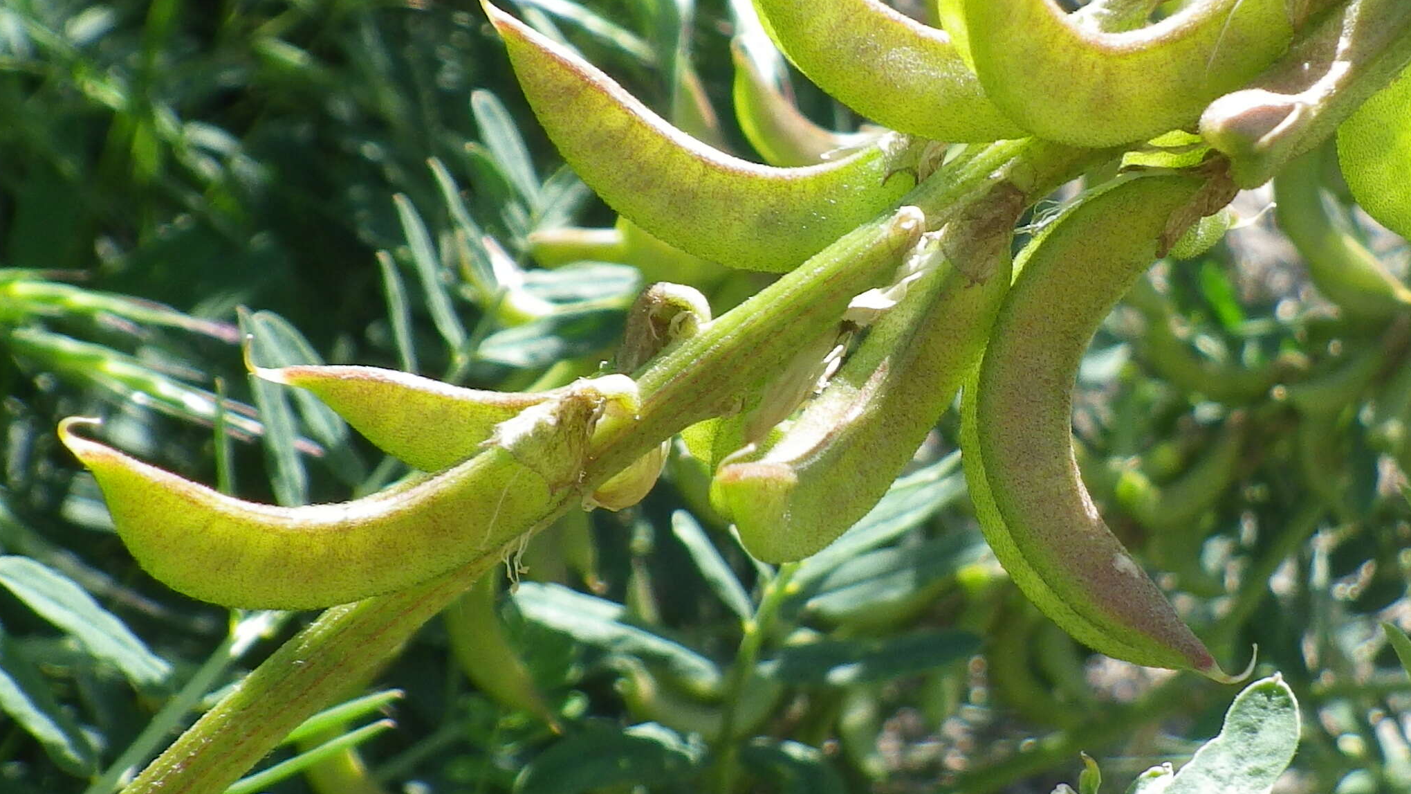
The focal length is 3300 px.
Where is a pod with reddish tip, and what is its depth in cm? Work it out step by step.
Position in the image: (357, 530)
Edge pixels: (128, 549), (593, 473)
Size in pixels = √((593 − 128)² + (549 − 473)²) = 471 px
Physical size ≈ 2.7 cm
Depth = focal length × physical size ÷ size in pixels = 3300 × 2.7 ÷ 471 = 18.9 cm
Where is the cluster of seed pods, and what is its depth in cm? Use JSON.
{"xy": [1326, 14], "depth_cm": 19.9}
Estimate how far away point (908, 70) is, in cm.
19.9
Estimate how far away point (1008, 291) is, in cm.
20.2
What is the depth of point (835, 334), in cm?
20.2
